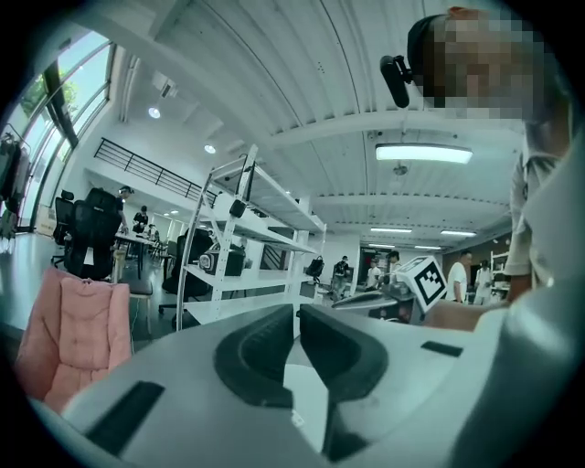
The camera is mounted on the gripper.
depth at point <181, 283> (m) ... 0.95
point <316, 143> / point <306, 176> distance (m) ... 0.91
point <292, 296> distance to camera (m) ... 2.23
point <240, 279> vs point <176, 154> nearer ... point <240, 279>
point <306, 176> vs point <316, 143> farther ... point <306, 176>
